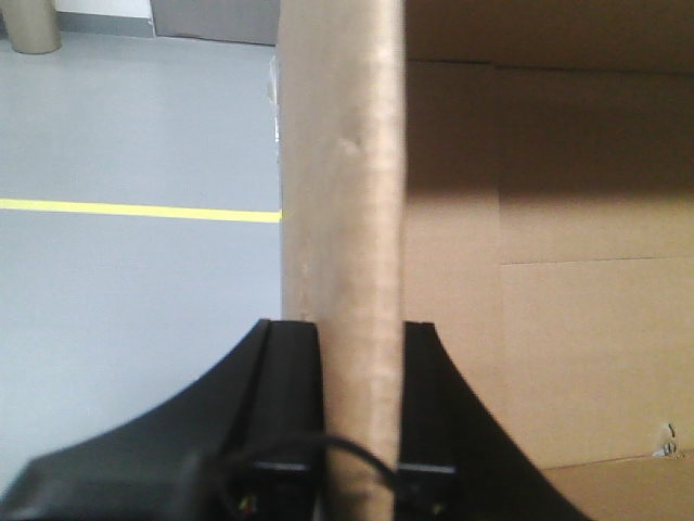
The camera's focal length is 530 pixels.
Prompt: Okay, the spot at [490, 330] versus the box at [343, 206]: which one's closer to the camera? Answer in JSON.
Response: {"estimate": "box at [343, 206]"}

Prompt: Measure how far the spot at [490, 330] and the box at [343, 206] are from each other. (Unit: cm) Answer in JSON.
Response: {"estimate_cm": 26.0}

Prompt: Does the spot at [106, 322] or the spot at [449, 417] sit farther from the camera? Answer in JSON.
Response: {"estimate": "spot at [106, 322]"}

